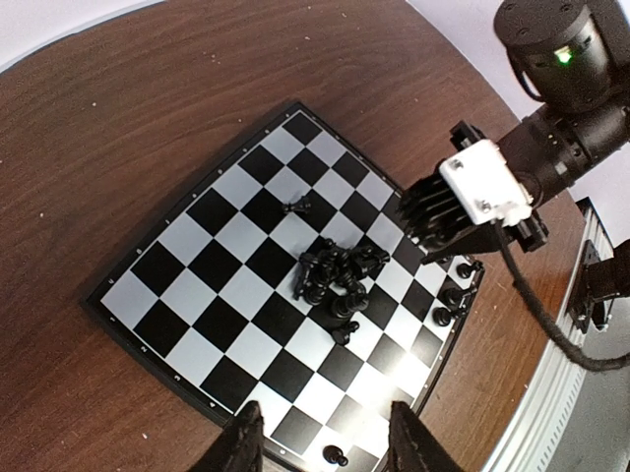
the spot at pixel 326,178 z-depth (m)	0.305
the spot at pixel 127,266 z-depth (m)	0.217
the spot at pixel 543,29 z-depth (m)	0.112
the spot at pixel 442,434 z-depth (m)	0.287
the spot at pixel 209,388 z-depth (m)	0.215
the spot at pixel 475,356 z-depth (m)	0.330
the spot at pixel 209,303 depth estimate (m)	0.234
